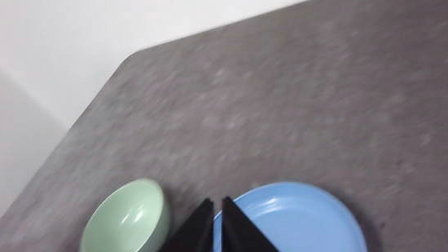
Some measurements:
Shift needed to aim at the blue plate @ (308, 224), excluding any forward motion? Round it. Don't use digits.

Right: ten centimetres, then down: eighteen centimetres.

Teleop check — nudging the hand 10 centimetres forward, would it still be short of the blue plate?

Yes.

